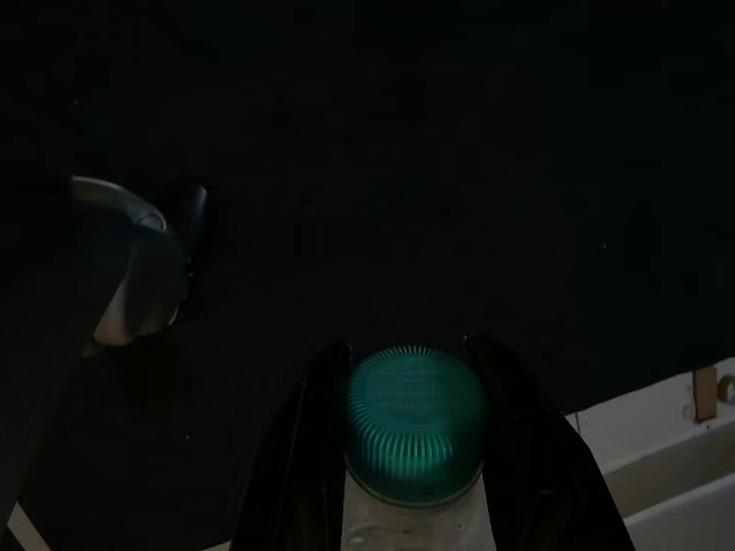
Question: Estimate the camera's range to the ribbed green cap near column 417, row 406. (Unit: cm)
Answer: ~7.8 cm

Question: Would you mind estimating how wide the ribbed green cap near column 417, row 406 is, in cm?
Answer: ~2.3 cm

